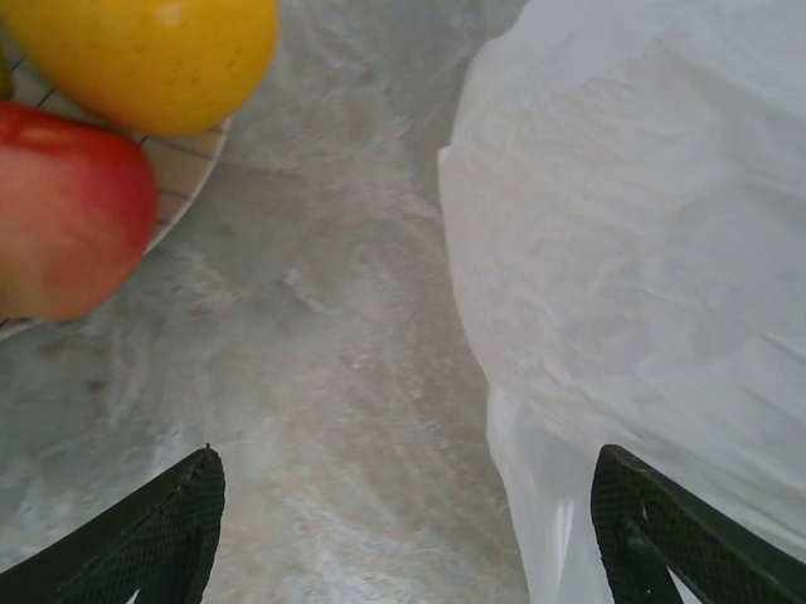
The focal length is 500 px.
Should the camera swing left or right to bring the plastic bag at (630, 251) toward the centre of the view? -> right
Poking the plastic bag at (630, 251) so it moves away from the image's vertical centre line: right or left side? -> left
